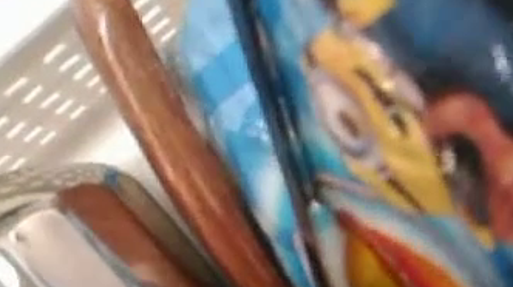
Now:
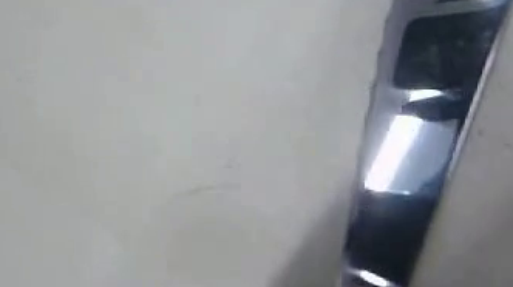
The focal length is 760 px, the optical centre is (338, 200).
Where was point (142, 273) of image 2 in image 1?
out of view
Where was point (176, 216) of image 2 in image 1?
out of view
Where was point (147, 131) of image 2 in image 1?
out of view
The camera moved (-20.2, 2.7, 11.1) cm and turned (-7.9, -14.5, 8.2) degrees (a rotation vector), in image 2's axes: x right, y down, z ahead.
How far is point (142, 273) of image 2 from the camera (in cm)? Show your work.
Match in image 1: out of view, so can't triangulate
Depth by eye ≈ 13.6 cm
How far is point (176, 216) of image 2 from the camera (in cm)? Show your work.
Match in image 1: out of view, so can't triangulate
Depth by eye ≈ 13.2 cm
